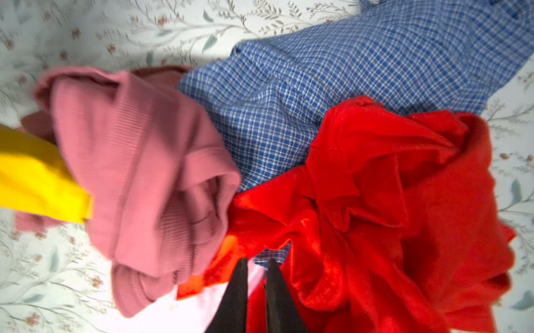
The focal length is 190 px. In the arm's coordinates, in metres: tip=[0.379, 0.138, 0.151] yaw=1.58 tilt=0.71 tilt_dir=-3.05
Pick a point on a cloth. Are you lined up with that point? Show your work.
Cloth: at (147, 157)
Spot straight below the gripper: (262, 245)
Offset right in the image ≈ -0.064 m
Offset up in the image ≈ 0.056 m
Image right, in the arm's axes = (cos(yaw), sin(yaw)) = (cos(1.58), sin(1.58)) = (-0.009, 1.000)
Image up, in the arm's axes = (-sin(yaw), cos(yaw)) = (-1.000, -0.009)
Move = offset right * image right + offset up * image up = -0.064 * (-0.009, 1.000) + 0.056 * (-1.000, -0.009) = (-0.055, -0.065) m
New position = tip + move = (0.379, 0.138) + (-0.055, -0.065) = (0.324, 0.073) m
Distance to move = sqrt((-0.055)^2 + (-0.065)^2) = 0.085 m
Lined up (within 0.02 m)? 0.085 >= 0.02, so no
